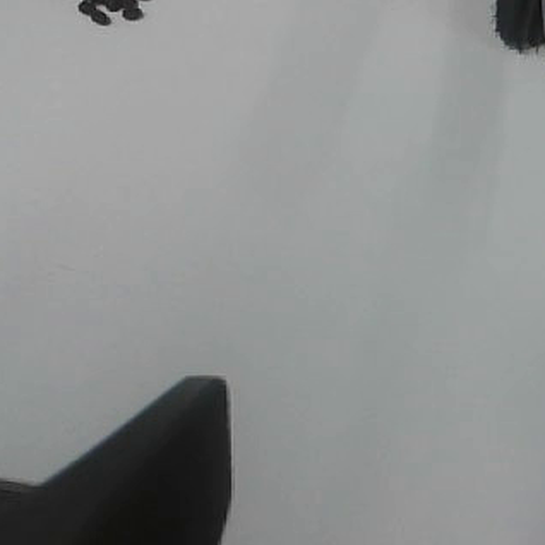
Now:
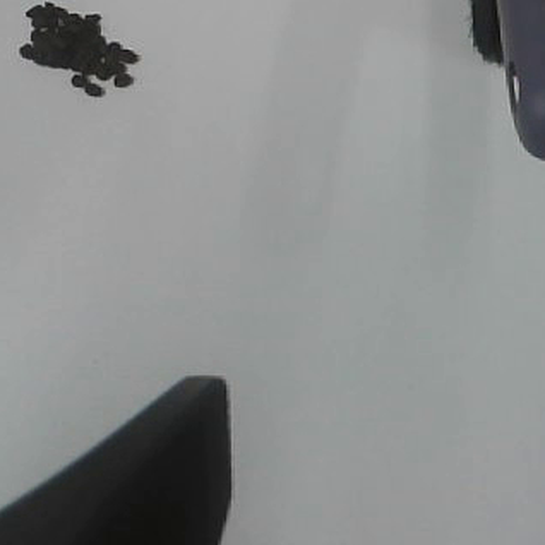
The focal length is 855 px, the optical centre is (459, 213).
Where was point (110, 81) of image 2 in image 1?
[119, 13]
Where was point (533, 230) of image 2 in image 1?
[537, 211]
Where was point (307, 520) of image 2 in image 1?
[257, 472]
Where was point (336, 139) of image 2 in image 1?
[344, 99]
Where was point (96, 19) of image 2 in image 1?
out of view
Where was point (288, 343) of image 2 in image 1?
[264, 288]
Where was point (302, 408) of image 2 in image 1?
[269, 355]
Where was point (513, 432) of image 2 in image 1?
[494, 408]
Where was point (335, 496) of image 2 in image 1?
[291, 450]
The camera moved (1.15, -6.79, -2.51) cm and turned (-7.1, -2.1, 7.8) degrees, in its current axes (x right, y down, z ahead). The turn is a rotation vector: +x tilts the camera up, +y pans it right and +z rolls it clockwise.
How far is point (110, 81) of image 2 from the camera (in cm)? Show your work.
In image 1: (119, 13)
Lens distortion: small
Corrected for the turn = (119, 13) rotated by (7.1, 2.1, -7.8) degrees = (112, -51)
Parallax in y = -51 − 81 = -132 px
Pixels from centre = -51 − 213 = -264 px
Depth = (focal length × move down − pixels from centre × move ahead) / parallax = (855 × (-6.79) − (-264) × (-2.51)) / (-132) = (-5805.45 − 662.64) / (-132) = -6468.09 / (-132) = 49.0 cm
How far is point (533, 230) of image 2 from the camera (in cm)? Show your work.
In image 1: (537, 211)
Lens distortion: small
Corrected for the turn = (537, 211) rotated by (7.1, 2.1, -7.8) degrees = (561, 92)
Parallax in y = 92 − 230 = -138 px
Pixels from centre = 92 − 213 = -121 px
Depth = (focal length × move down − pixels from centre × move ahead) / parallax = (855 × (-6.79) − (-121) × (-2.51)) / (-138) = (-5805.45 − 303.71) / (-138) = -6109.16 / (-138) = 44.3 cm
